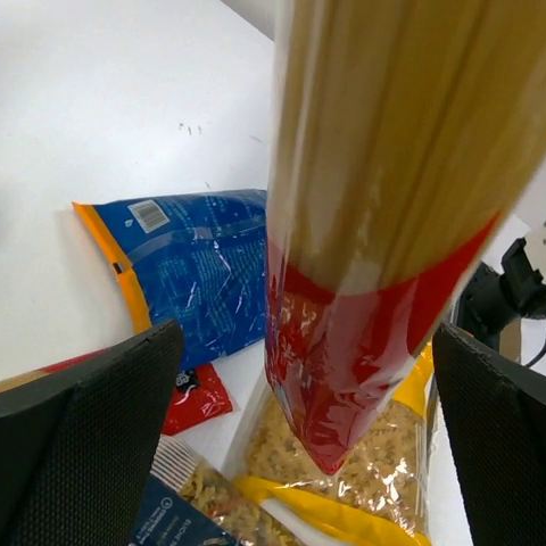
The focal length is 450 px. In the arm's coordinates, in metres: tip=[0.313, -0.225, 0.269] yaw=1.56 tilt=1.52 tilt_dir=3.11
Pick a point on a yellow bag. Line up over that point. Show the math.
Yellow bag: at (371, 505)
Going straight down, the gripper lands at: (148, 474)
Gap right in the image ≈ 0.163 m
Gap up in the image ≈ -0.013 m
Image right, in the arm's axes = (cos(yaw), sin(yaw)) = (cos(1.56), sin(1.56)) = (0.011, 1.000)
Image up, in the arm's axes = (-sin(yaw), cos(yaw)) = (-1.000, 0.011)
Move = gap right × image right + gap up × image up = 0.163 × (0.011, 1.000) + (-0.013) × (-1.000, 0.011) = (0.015, 0.163) m
Target = tip + move = (0.313, -0.225) + (0.015, 0.163) = (0.328, -0.062) m
Length of the move = √(0.015² + 0.163²) = 0.164 m
Lined up already (within 0.02 m)? 0.164 ≥ 0.02, so no
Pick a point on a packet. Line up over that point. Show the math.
Packet: at (183, 255)
Going straight down, the gripper lands at: (148, 474)
Gap right in the image ≈ -0.020 m (as if seen from straight overhead; perspective puts the point's pixel right of the landing spot)
Gap up in the image ≈ 0.159 m
Image right, in the arm's axes = (cos(yaw), sin(yaw)) = (cos(1.56), sin(1.56)) = (0.011, 1.000)
Image up, in the arm's axes = (-sin(yaw), cos(yaw)) = (-1.000, 0.011)
Move = gap right × image right + gap up × image up = -0.020 × (0.011, 1.000) + 0.159 × (-1.000, 0.011) = (-0.159, -0.018) m
Target = tip + move = (0.313, -0.225) + (-0.159, -0.018) = (0.154, -0.243) m
Length of the move = √((-0.159)² + (-0.018)²) = 0.160 m
Lined up already (within 0.02 m)? 0.160 ≥ 0.02, so no
